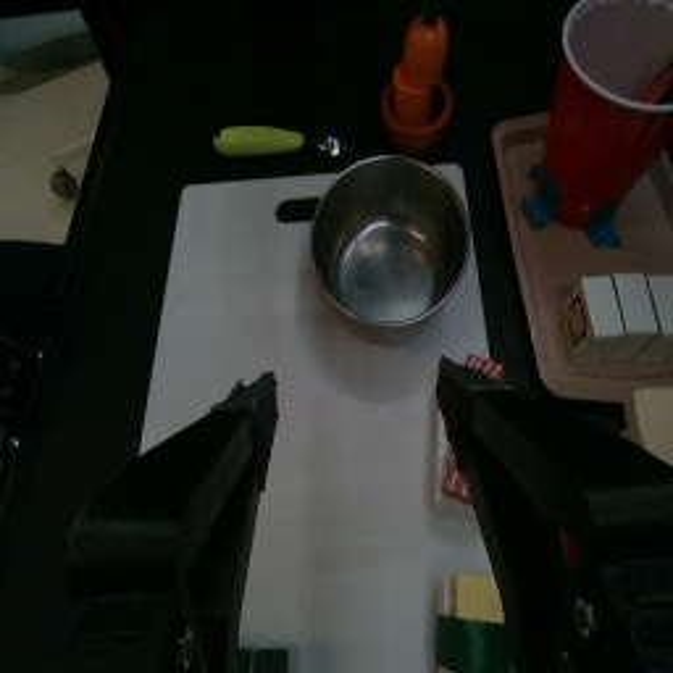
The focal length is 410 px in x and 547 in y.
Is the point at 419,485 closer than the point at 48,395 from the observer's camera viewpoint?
Yes

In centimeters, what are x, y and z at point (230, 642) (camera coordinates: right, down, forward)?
(-2.6, 5.6, 9.9)

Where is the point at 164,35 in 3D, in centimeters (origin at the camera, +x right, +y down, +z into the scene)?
(-22.1, -28.5, 51.8)

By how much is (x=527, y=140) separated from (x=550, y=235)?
8.6 centimetres

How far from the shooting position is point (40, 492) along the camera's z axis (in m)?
0.30

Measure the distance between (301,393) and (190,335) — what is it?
0.10 metres

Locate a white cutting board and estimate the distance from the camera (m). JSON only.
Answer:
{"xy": [266, 319], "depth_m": 0.346}

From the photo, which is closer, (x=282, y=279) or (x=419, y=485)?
(x=419, y=485)

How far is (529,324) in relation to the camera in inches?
12.74

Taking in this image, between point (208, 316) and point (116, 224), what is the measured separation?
5.35 inches

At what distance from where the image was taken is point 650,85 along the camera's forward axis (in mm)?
283

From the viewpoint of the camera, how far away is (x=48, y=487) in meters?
0.30

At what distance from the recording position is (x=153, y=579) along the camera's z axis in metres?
0.07

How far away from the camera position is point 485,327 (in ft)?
1.09

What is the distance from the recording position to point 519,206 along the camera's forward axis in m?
0.37

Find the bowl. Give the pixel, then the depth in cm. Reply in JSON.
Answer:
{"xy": [387, 245], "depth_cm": 36.3}

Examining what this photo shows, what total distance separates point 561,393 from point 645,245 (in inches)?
5.42

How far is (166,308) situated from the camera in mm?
355

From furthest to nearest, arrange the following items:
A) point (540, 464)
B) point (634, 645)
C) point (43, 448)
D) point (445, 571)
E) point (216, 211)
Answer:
point (216, 211) > point (43, 448) > point (445, 571) > point (540, 464) > point (634, 645)
